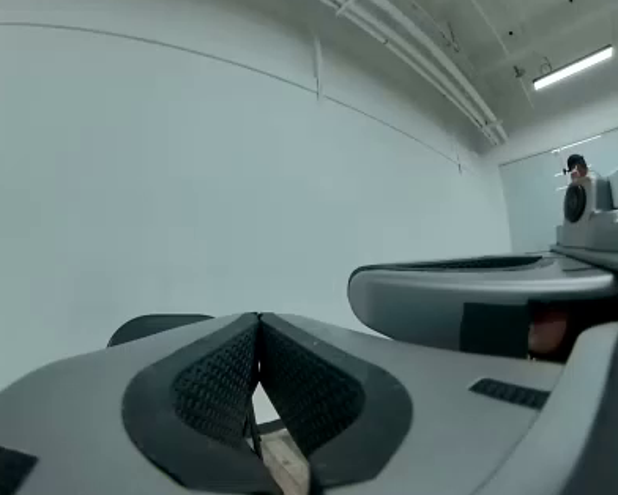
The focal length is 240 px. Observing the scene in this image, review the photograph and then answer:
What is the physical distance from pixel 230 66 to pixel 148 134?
2.034ft

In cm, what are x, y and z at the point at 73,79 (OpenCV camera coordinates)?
(-101.1, -70.4, 54.7)

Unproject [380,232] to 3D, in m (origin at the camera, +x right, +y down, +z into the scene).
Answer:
(0.503, -0.096, 1.686)

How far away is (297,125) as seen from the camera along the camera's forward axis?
1.267 metres

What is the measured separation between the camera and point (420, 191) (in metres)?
2.063

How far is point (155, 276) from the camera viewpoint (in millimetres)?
850

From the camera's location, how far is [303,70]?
1306 mm

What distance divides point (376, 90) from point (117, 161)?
1999 millimetres

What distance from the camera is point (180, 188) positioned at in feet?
2.936

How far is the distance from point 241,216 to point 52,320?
3.062 feet

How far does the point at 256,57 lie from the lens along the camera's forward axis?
1.098 m

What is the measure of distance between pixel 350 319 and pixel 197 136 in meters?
1.358

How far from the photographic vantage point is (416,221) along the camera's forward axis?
6.569 feet

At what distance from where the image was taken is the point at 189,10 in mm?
831

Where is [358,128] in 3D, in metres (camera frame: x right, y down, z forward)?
(0.386, -0.839, 1.594)

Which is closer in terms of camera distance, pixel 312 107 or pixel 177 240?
pixel 177 240

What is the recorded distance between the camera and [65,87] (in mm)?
533

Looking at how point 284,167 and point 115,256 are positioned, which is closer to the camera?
point 115,256

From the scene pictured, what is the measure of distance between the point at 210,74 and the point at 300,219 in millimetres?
920

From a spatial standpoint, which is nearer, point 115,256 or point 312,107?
point 115,256

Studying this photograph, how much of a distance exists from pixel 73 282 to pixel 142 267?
290 millimetres
